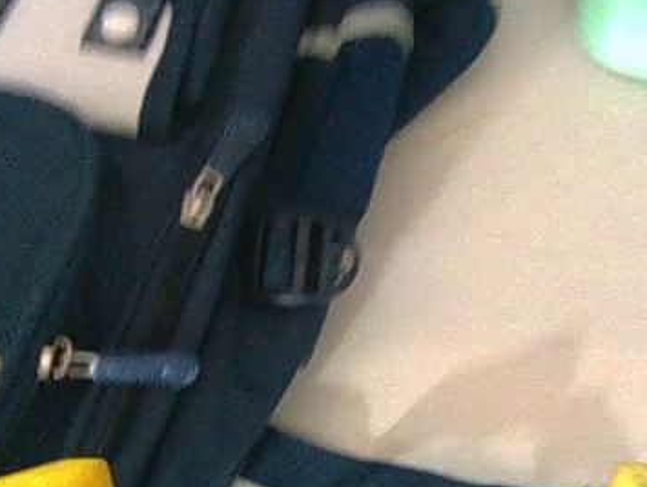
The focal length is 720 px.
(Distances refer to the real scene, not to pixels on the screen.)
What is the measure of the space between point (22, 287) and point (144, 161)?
58 millimetres

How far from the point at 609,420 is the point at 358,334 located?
101 mm

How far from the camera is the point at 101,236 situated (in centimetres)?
23.0

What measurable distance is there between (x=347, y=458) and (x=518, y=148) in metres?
0.146

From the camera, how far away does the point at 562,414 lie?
265 mm

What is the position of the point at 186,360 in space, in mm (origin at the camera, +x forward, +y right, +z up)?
(224, -42, -36)

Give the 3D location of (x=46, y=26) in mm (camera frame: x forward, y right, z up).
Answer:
(273, -104, 82)

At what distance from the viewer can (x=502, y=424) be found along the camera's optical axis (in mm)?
268

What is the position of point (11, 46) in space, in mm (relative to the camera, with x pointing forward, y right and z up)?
(271, -116, 74)

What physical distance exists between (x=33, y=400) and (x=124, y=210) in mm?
67

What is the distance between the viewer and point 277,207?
0.848 ft

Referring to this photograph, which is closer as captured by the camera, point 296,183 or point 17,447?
point 17,447

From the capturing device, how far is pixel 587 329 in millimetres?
273

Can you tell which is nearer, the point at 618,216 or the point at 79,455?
the point at 79,455

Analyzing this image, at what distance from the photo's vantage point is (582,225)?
0.286 meters

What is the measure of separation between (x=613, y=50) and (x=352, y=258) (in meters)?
0.144

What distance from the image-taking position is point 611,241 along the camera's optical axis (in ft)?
0.925

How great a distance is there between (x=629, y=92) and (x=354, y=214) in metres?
0.138

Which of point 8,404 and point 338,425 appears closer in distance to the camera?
point 8,404

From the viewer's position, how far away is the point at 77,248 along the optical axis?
0.222 metres

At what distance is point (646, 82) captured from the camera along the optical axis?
0.300 m
